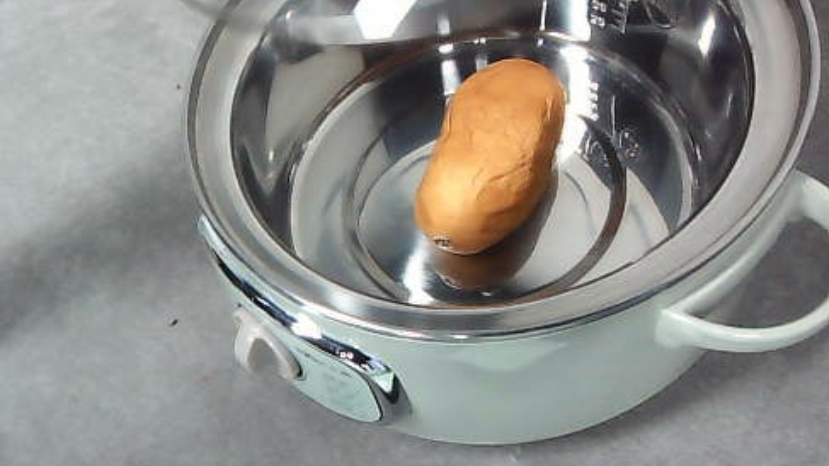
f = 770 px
**how big is the potato lengthwise
A: 0.090 metres
B: 0.185 metres
C: 0.043 metres
D: 0.384 metres**
A

**Can you estimate how wide the potato actually is?
A: 0.052 metres
B: 0.029 metres
C: 0.016 metres
D: 0.009 metres**
A

**The potato is how far from the camera?
A: 0.324 metres
B: 0.620 metres**
A

